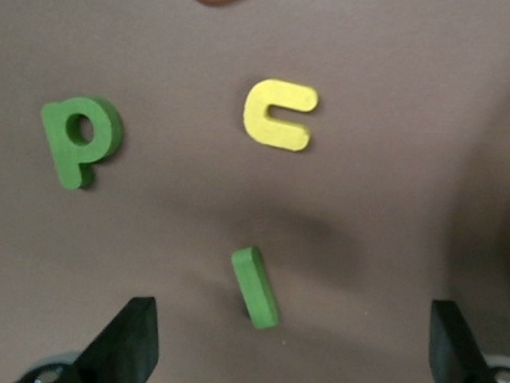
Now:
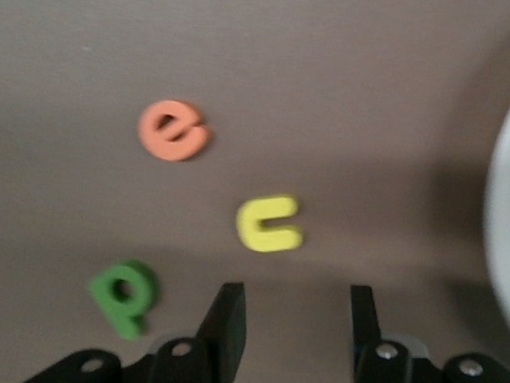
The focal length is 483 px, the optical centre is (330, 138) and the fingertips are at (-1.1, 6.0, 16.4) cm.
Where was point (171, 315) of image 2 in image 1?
[126, 176]
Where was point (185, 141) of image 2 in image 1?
out of view
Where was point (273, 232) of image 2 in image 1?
[278, 124]
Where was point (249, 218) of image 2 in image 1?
[258, 98]
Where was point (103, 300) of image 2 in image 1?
[55, 133]
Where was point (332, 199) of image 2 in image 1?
[358, 111]
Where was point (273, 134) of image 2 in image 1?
[319, 11]
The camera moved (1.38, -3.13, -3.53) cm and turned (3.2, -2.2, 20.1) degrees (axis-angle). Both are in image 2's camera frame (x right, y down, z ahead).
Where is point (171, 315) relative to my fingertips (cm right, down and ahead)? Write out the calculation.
In image 1: (126, 176)
Lens distortion: small
Corrected for the turn = (126, 176) rotated by (-3.2, 2.2, -20.1) degrees = (175, 266)
Shift in y = 266 - 315 = -49 px
Pixels from centre = 266 - 138 = 128 px
Depth = (focal length * move down - pixels from centre * move ahead) / shift = (483 * (-3.13) - 128 * (-3.53)) / (-49) = (-1511.79 - (-451.84)) / (-49) = -1059.95 / (-49) = 21.6 cm
Right of the camera = (x - centre x) * depth / focal length = (171 - 330) * 21.6 / 483 = -7.1 cm
Down from the camera = (y - centre y) * depth / focal length = (315 - 138) * 21.6 / 483 = 7.9 cm
Offset = (right, down, depth) - fingertips = (-7.1, 7.9, 21.6) - (-1.1, 6.0, 16.4) = (-6.0, 1.9, 5.2) cm
Between the fingers? no
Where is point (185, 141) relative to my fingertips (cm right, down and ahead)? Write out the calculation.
In image 1: out of view, so can't triangulate
Depth by eye ≈ 20.2 cm
Right of the camera = (x - centre x) * depth / focal length = (185 - 330) * 20.2 / 483 = -6.1 cm
Down from the camera = (y - centre y) * depth / focal length = (141 - 138) * 20.2 / 483 = 0.1 cm
Offset = (right, down, depth) - fingertips = (-6.1, 0.1, 20.2) - (-1.1, 6.0, 16.4) = (-5.0, -5.9, 3.8) cm
Between the fingers? no
